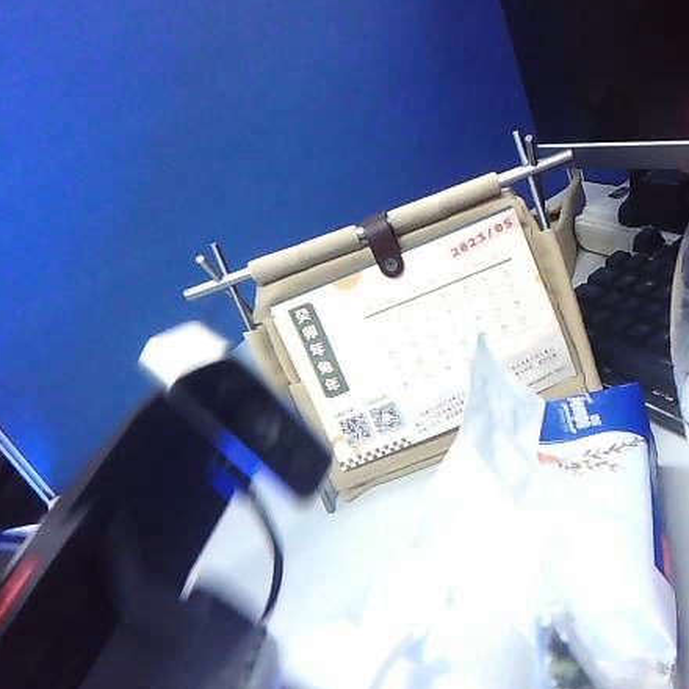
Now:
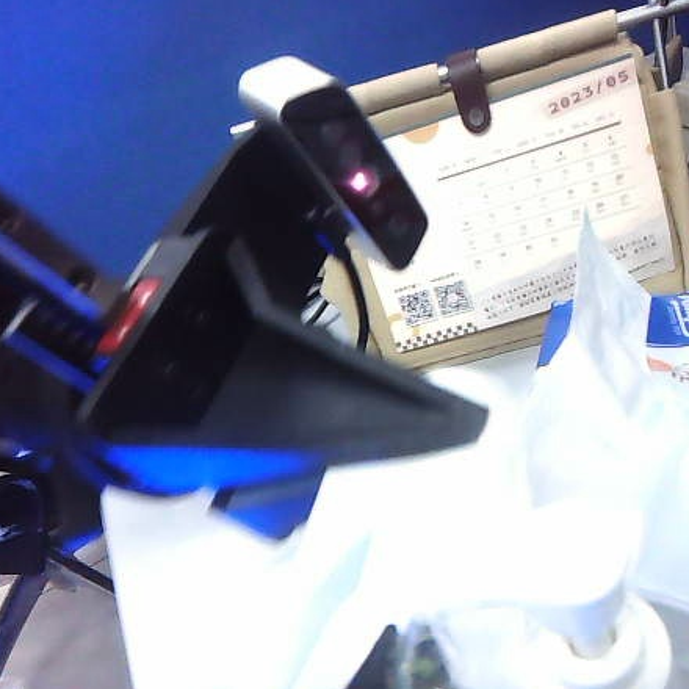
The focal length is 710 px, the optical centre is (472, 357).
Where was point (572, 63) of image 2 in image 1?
[466, 215]
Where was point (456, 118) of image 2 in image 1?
[374, 267]
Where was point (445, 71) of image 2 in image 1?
[362, 231]
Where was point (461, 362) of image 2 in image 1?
[398, 476]
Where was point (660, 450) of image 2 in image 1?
[544, 529]
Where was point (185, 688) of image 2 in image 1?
out of view
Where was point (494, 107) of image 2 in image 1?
[405, 255]
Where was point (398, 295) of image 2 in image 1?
[338, 419]
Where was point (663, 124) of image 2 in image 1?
[549, 257]
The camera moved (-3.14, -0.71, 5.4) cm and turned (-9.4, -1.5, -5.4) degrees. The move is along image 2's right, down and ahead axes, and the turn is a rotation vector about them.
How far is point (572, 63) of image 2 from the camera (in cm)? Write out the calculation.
Same point in image 1: (466, 215)
Lens distortion: small
Corrected for the turn = (466, 215) rotated by (9.4, 1.5, 5.4) degrees = (504, 90)
Parallax in x = 504 - 572 = -68 px
Pixels from centre = 504 - 472 = 32 px
Depth = (focal length * move right - pixels from centre * move ahead) / parallax = (710 * (-3.14) - 32 * 5.4) / (-68) = (-2229.4 - 172.8) / (-68) = -2402.2 / (-68) = 35.3 cm
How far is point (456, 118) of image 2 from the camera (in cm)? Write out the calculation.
Same point in image 1: (374, 267)
Lens distortion: small
Corrected for the turn = (374, 267) rotated by (9.4, 1.5, 5.4) degrees = (404, 137)
Parallax in x = 404 - 456 = -52 px
Pixels from centre = 404 - 472 = -68 px
Depth = (focal length * move right - pixels from centre * move ahead) / parallax = (710 * (-3.14) - (-68) * 5.4) / (-52) = (-2229.4 - (-367.2)) / (-52) = -1862.2 / (-52) = 35.8 cm
